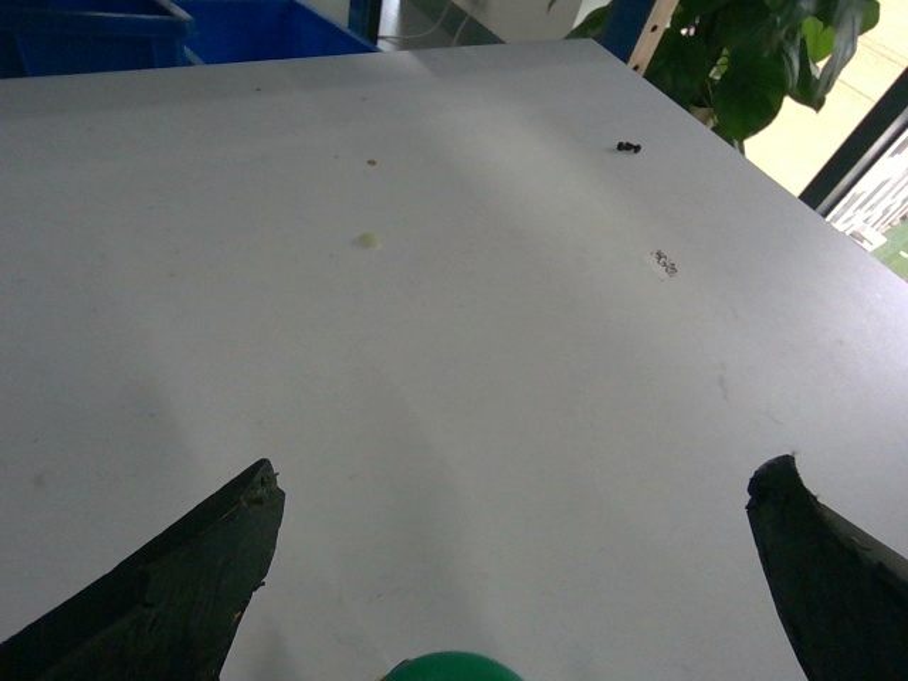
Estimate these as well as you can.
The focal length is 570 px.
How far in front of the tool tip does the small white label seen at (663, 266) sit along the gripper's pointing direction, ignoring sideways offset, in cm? 21
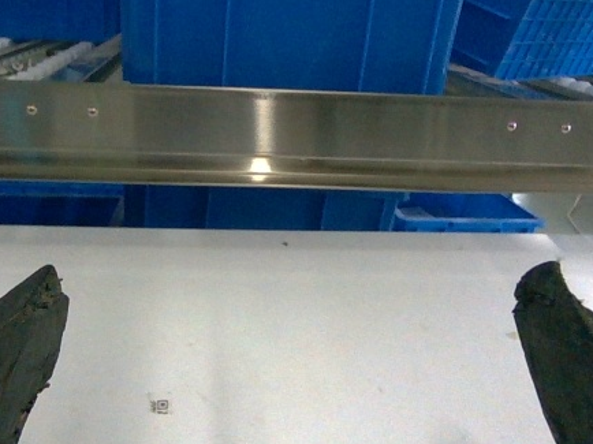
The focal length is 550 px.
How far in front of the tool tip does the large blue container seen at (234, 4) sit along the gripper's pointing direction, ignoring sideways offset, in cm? 43
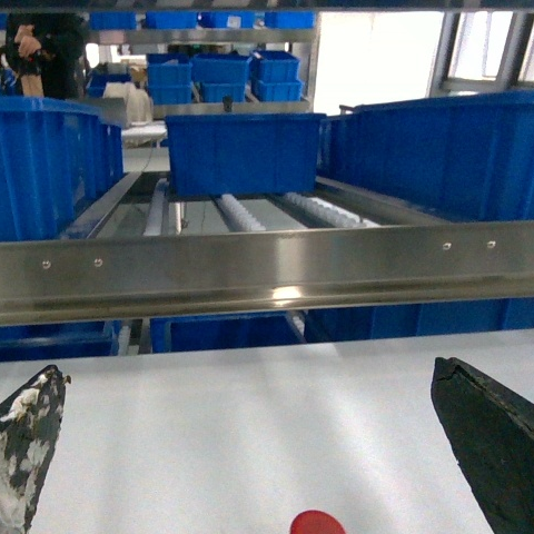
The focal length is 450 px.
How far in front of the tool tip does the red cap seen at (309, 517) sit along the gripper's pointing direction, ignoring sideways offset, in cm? 10
